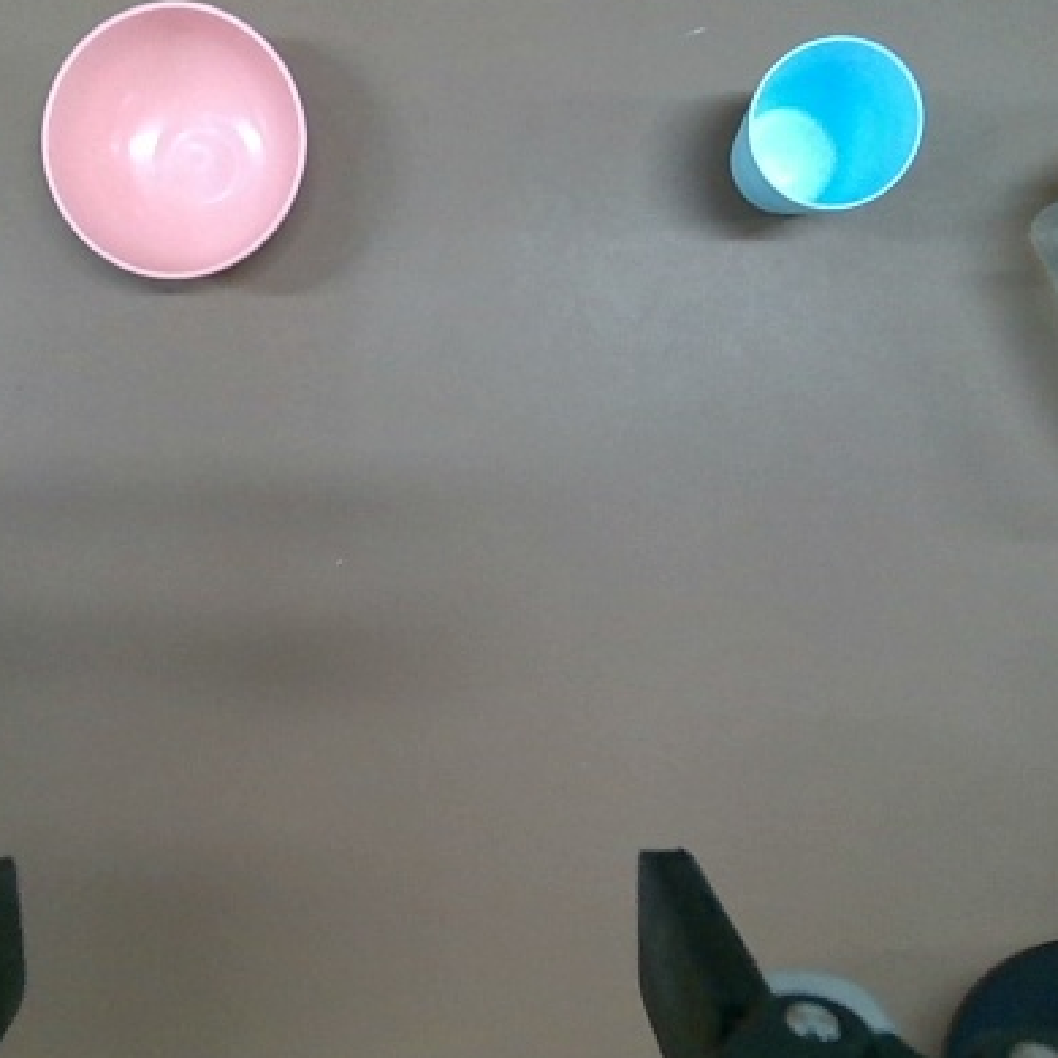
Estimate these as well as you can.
the pink bowl seen at (174, 120) width estimate ... 132 millimeters.
the pink bowl seen at (174, 120) camera depth ... 552 millimeters.
